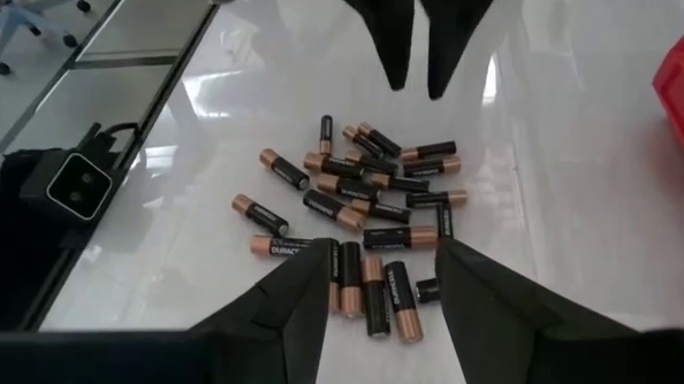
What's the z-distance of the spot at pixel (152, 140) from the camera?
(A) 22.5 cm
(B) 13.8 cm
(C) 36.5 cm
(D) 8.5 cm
C
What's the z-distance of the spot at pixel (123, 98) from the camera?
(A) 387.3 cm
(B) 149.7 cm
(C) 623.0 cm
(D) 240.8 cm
B
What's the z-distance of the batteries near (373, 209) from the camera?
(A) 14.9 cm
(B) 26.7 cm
B
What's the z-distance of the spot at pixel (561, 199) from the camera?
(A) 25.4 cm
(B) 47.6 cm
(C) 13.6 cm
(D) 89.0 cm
A
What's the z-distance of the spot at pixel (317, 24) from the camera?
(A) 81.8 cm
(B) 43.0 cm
B
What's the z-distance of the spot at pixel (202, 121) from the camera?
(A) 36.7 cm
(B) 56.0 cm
A
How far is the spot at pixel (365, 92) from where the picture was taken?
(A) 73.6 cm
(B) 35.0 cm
B
